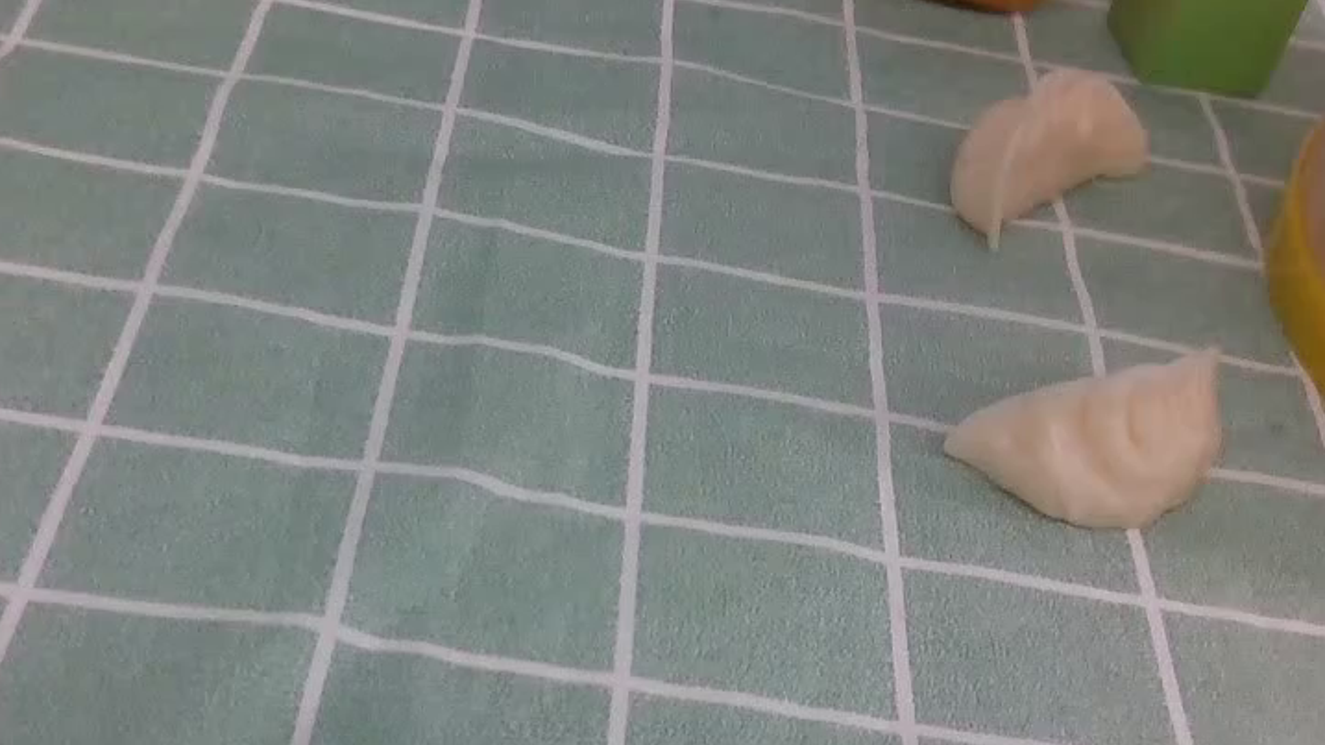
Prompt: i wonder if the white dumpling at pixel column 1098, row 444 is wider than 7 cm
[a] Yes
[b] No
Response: [b]

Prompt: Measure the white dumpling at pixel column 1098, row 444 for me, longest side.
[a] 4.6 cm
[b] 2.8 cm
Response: [a]

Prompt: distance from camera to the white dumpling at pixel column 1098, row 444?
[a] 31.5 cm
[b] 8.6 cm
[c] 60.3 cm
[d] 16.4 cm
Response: [a]

